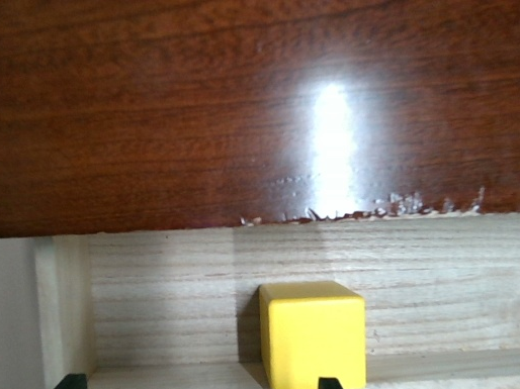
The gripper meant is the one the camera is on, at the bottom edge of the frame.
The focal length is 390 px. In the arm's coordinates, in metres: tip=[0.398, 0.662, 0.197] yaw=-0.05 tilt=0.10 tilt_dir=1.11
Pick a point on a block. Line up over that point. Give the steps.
Block: at (312, 318)
Spot straight below the gripper: (208, 336)
Error right in the picture ≈ 0.052 m
Error up in the picture ≈ 0.022 m
Picture right, in the arm's axes = (cos(yaw), sin(yaw)) = (cos(-0.05), sin(-0.05)) = (0.999, -0.050)
Picture up, in the arm's axes = (-sin(yaw), cos(yaw)) = (0.050, 0.999)
Move = error right · picture right + error up · picture up = 0.052 · (0.999, -0.050) + 0.022 · (0.050, 0.999) = (0.053, 0.019) m
New position = tip + move = (0.398, 0.662) + (0.053, 0.019) = (0.451, 0.681) m
Length of the move = √(0.053² + 0.019²) = 0.056 m
Lined up already (within 0.02 m)? 0.056 ≥ 0.02, so no
